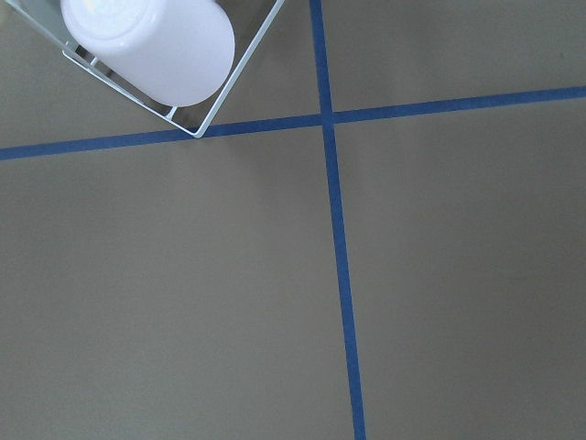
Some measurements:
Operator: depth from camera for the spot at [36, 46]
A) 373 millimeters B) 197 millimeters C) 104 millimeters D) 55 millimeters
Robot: A
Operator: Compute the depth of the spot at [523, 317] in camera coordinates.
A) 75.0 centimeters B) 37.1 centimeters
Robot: B
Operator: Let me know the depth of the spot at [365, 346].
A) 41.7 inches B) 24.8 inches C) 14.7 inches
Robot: C
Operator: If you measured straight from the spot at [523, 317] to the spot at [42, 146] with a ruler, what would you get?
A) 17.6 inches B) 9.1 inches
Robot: A
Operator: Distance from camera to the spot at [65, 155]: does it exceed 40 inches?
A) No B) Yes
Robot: A
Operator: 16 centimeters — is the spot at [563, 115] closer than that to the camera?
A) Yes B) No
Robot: B
